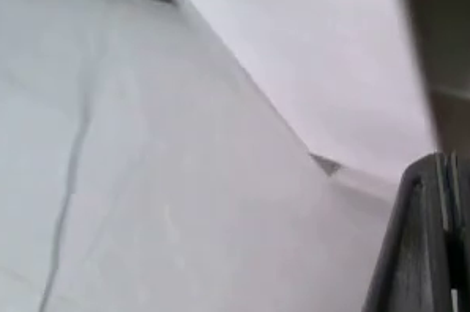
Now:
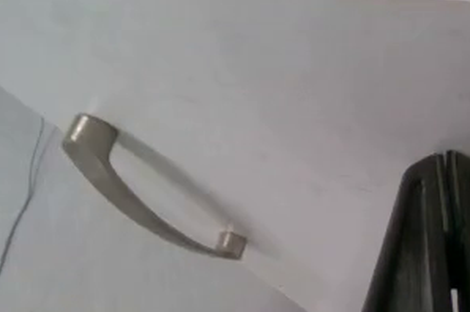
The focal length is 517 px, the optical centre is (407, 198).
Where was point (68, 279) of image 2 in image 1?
[136, 186]
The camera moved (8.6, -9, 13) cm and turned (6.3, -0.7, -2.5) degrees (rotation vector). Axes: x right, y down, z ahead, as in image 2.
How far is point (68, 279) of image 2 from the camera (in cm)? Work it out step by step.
In image 1: (136, 186)
Lens distortion: small
Without the rotation = (136, 186) rotated by (-6.3, 0.7, 2.5) degrees = (143, 231)
Shift in x = 143 - 68 = 75 px
Pixels from centre = 143 - 407 = -264 px
Depth = (focal length × move right - pixels from centre × move ahead) / shift = (517 × 8.6 - (-264) × 13) / 75 = (4446.2 - (-3432)) / 75 = 7878.2 / 75 = 105.0 cm
